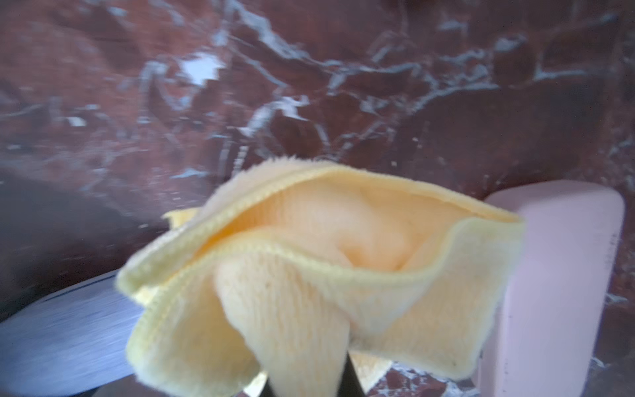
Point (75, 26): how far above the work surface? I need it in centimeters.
0.0 cm.

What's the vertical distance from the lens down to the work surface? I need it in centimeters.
14.2 cm.

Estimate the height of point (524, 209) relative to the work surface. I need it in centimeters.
2.8 cm.

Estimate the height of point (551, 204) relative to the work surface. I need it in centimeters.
2.9 cm.

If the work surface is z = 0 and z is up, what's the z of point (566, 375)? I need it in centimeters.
3.0 cm.

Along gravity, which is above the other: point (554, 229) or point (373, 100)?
Point (554, 229).

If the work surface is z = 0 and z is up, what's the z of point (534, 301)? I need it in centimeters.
3.0 cm.

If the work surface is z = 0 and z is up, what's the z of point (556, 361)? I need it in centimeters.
3.0 cm.

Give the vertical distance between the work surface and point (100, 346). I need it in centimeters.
2.6 cm.

